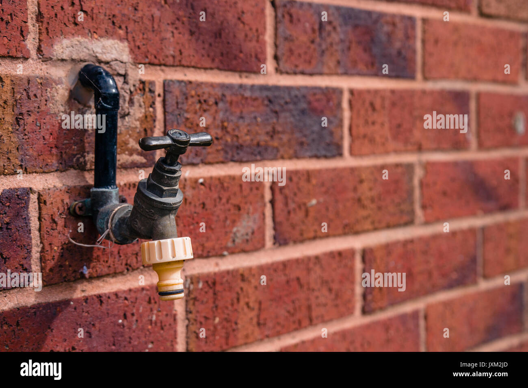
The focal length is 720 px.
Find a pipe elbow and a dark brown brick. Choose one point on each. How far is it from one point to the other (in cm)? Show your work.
Pipe elbow: at (100, 86), depth ≈ 48.4 cm
Dark brown brick: at (256, 120), depth ≈ 58.3 cm
Difference across the image ≈ 10.4 cm
Depth difference = 58.3 - 48.4 = 9.9 cm
Straight-line distance = √(difference across the image² + depth difference²) = √(10.4² + 9.9²) = 14.4 cm
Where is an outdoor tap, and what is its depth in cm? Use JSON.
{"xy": [147, 194], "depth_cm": 45.6}
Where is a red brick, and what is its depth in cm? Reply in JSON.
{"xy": [197, 208], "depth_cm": 55.9}
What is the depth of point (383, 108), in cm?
66.0
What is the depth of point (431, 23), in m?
0.692
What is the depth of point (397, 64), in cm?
67.0
